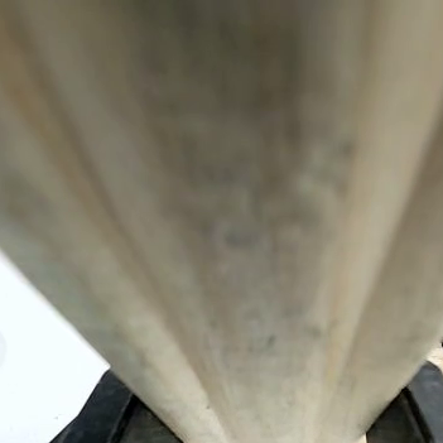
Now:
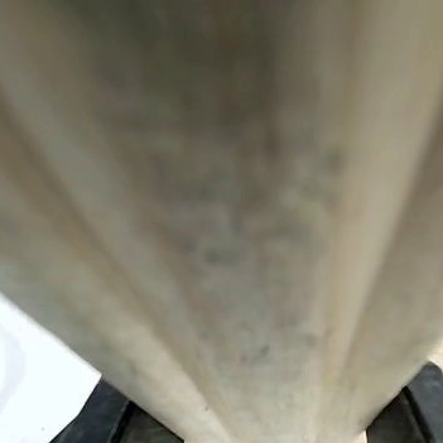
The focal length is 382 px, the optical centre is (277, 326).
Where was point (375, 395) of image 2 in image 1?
on the gripper
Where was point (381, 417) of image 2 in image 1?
on the gripper
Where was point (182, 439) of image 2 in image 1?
on the gripper
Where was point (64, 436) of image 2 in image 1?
on the gripper
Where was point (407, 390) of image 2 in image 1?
on the gripper
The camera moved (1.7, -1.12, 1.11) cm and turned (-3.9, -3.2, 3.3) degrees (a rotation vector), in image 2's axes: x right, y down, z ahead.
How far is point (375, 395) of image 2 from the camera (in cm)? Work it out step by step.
Match in image 1: it moves with the camera, so can't triangulate
Depth: about 6.6 cm
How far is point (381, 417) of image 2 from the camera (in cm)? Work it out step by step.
Match in image 1: it moves with the camera, so can't triangulate
Depth: about 7.3 cm
